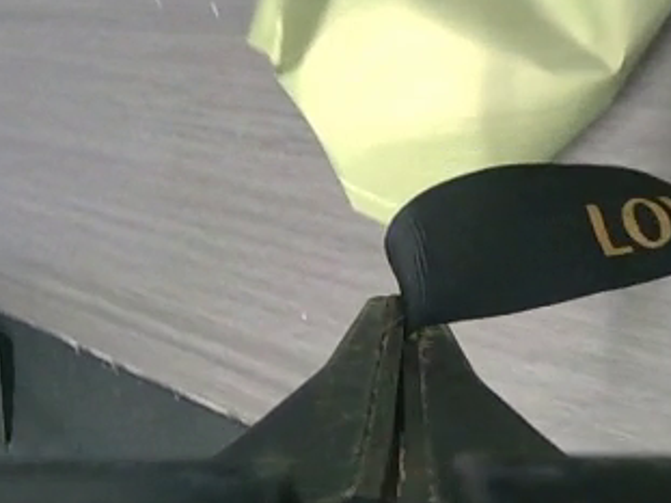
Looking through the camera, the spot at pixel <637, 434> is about 0.253 meters away.
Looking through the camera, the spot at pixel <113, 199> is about 0.404 meters away.
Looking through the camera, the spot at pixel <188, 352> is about 0.392 meters away.
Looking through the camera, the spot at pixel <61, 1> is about 0.398 meters away.
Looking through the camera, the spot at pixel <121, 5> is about 0.370 meters away.
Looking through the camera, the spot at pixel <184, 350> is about 0.394 meters away.
